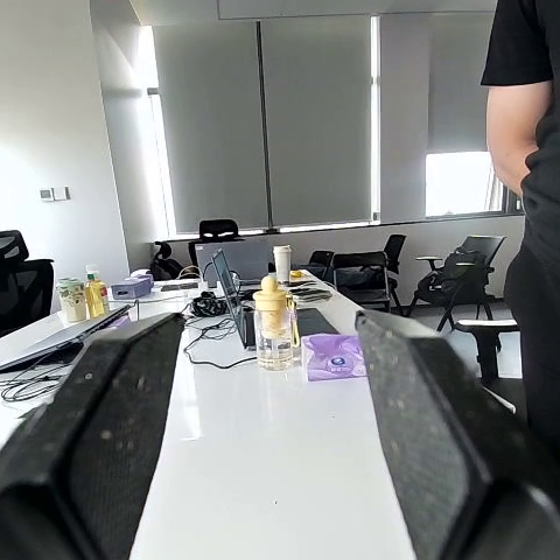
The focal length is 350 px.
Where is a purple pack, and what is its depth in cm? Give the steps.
Location: (330, 356)
Endpoints: (331, 335), (335, 378)
Span in the image = √((335 − 331)² + (378 − 335)²) = 43 px
True span ≈ 7.9 cm
Depth = focal length × true span ÷ span in the image = 350 × 7.9 ÷ 43 = 64.3 cm
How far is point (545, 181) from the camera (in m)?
0.449
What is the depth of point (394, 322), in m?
0.086
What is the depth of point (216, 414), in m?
0.557
